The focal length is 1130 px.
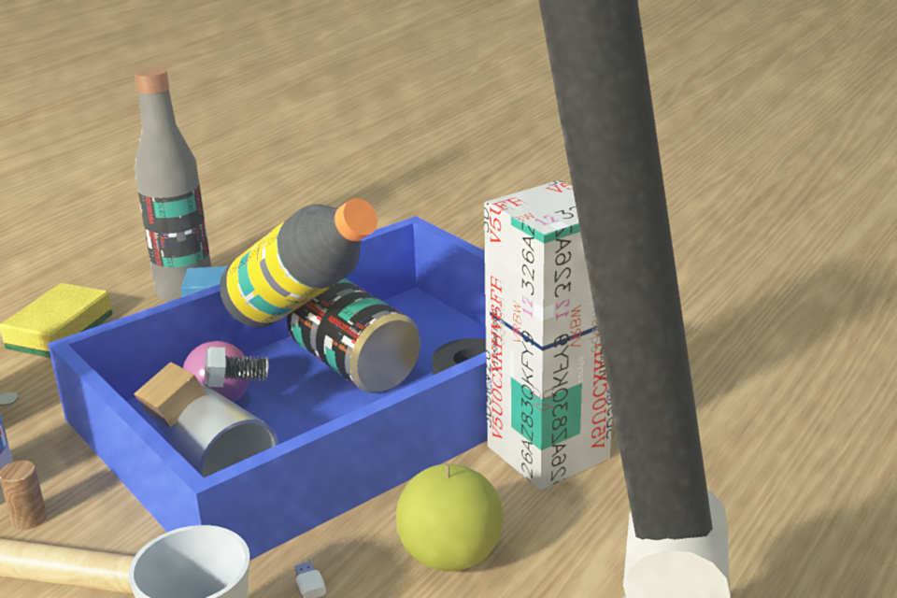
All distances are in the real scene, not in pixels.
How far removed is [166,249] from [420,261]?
0.251 metres

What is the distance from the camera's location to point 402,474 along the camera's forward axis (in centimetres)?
86.5

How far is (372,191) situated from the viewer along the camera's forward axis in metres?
1.383

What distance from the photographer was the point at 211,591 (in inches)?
28.61

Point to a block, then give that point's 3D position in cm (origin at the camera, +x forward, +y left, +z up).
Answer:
(169, 393), at (84.7, 21.0, -7.1)

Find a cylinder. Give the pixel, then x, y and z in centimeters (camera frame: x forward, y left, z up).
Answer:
[23, 494], at (81.9, 30.9, -14.3)

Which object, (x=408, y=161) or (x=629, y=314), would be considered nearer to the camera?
(x=629, y=314)

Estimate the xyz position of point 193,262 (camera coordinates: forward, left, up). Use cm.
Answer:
(112.8, 25.5, 3.7)

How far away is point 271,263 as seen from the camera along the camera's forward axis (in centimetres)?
90.4

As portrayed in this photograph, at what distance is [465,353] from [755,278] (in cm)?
34.0

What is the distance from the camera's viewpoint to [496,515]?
29.98 inches

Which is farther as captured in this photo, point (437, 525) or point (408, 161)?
point (408, 161)

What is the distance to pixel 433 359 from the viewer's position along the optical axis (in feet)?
3.241

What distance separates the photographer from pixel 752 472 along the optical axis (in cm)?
86.9

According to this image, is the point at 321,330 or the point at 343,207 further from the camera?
the point at 321,330

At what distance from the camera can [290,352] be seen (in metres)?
1.042

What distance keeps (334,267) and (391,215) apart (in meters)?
0.442

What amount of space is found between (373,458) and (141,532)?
0.178 metres

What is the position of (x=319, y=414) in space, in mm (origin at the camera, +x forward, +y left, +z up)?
(951, 109, -98)
